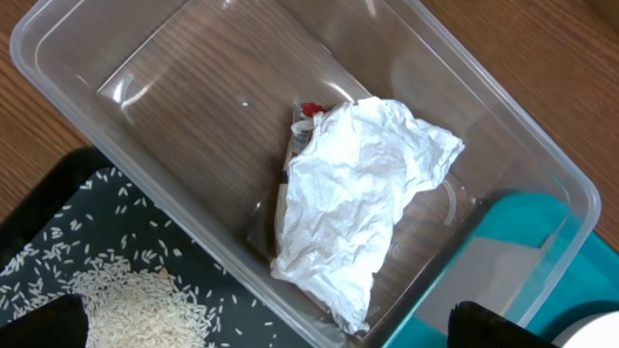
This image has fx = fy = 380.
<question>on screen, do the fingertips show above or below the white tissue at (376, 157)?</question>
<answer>below</answer>
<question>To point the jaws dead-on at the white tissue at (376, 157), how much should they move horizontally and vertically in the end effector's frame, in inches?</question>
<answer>right 3.1 in and down 1.3 in</answer>
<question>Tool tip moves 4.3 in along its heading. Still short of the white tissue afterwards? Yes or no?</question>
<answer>yes</answer>
